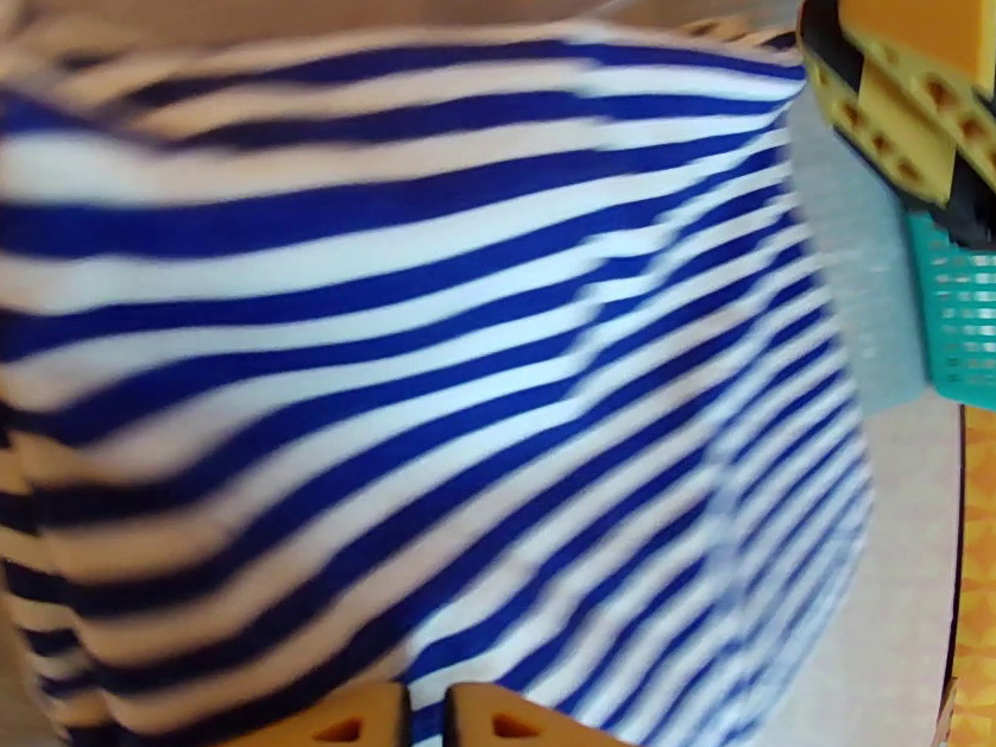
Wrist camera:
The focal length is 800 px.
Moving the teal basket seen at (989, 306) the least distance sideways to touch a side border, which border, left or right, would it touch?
right

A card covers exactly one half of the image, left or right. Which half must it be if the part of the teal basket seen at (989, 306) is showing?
left

